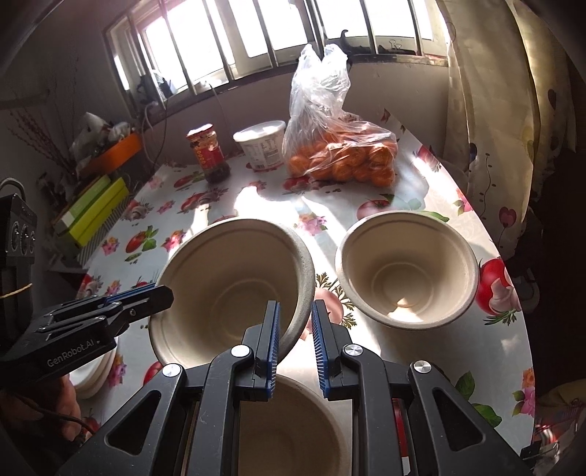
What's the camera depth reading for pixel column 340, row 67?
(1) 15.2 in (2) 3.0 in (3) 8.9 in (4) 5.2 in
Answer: (3) 8.9 in
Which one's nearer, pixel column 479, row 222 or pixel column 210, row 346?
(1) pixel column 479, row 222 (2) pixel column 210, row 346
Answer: (2) pixel column 210, row 346
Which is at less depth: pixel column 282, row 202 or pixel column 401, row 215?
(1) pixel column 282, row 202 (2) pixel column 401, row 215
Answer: (2) pixel column 401, row 215
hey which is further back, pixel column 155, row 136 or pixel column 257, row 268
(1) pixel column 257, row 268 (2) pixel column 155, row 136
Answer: (2) pixel column 155, row 136
